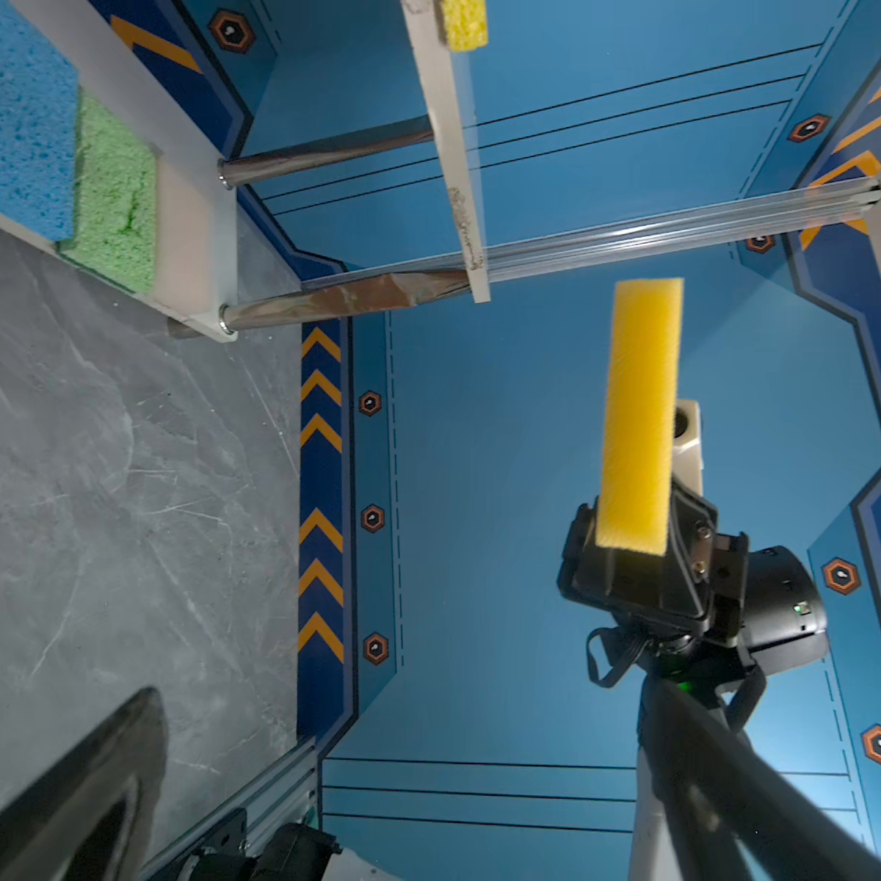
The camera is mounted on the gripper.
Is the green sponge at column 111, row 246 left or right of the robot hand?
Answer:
left
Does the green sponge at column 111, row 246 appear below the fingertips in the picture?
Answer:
no
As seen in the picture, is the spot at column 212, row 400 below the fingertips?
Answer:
no
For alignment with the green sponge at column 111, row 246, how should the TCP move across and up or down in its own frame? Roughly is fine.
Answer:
left by 21 centimetres, up by 4 centimetres
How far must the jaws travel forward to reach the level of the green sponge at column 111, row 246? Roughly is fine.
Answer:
around 32 centimetres
